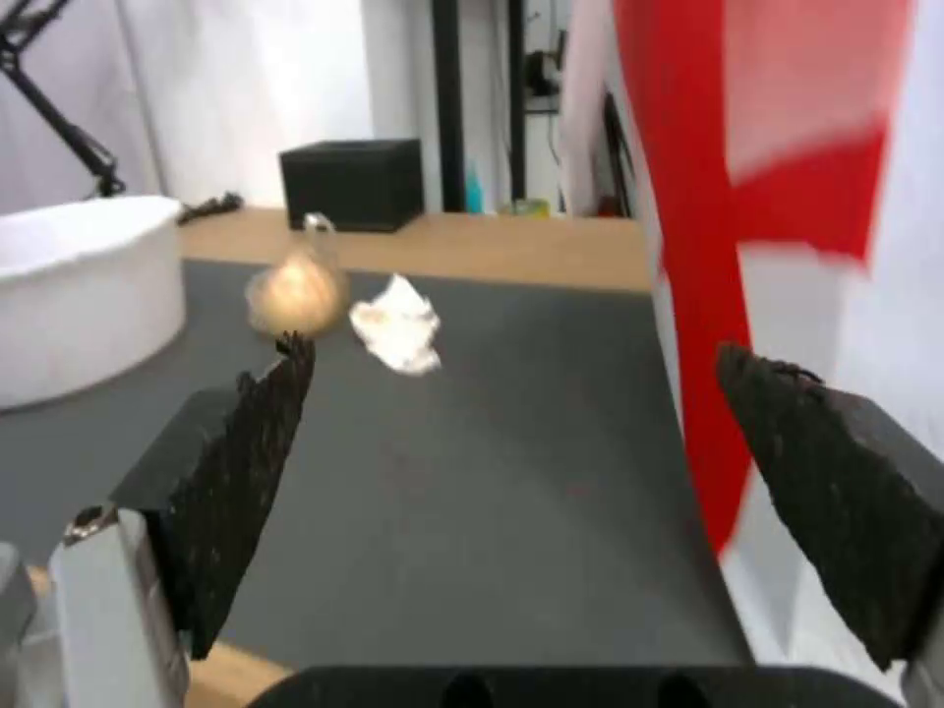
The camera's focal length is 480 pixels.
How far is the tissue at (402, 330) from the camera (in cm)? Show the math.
True size ≈ 6.8 cm
Opposite edges: (372, 353), (432, 308)
Size in the image = √((432 − 372)² + (353 − 308)²) = 75 px
Distance from the camera = focal length × true size ÷ size in the image = 480 × 6.8 ÷ 75 = 43.5 cm
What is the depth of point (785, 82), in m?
0.14
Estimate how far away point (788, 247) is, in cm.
15.2
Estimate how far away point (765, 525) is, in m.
0.18
